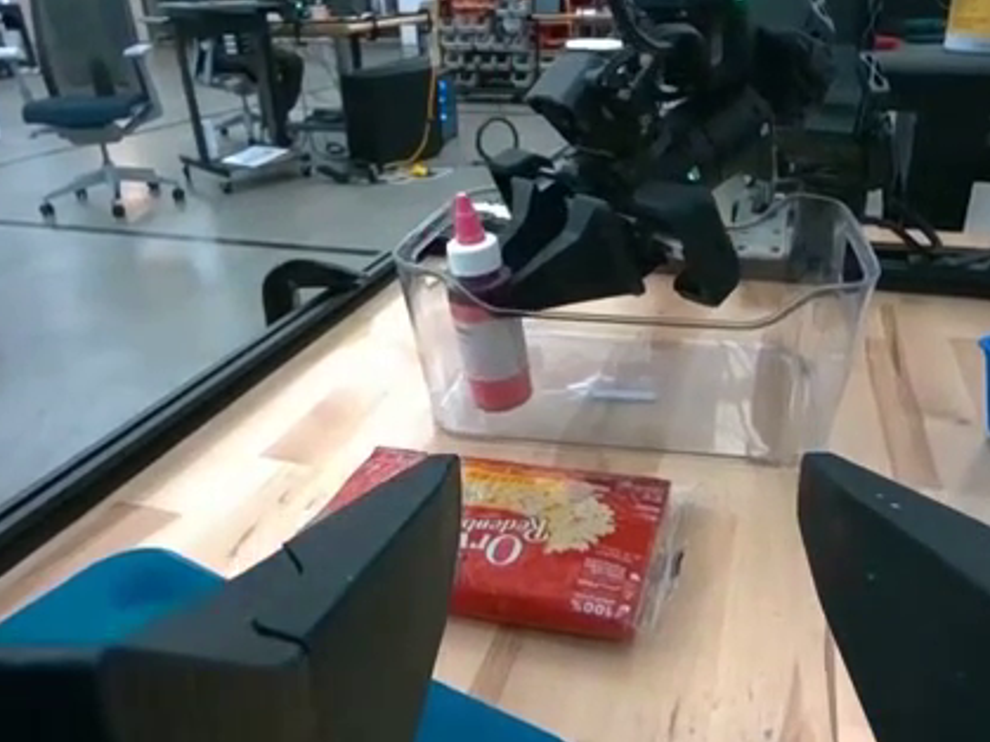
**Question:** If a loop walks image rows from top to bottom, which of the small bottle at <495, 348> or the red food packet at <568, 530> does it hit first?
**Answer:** The small bottle.

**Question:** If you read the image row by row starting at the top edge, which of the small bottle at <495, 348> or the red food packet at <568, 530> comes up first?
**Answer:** The small bottle.

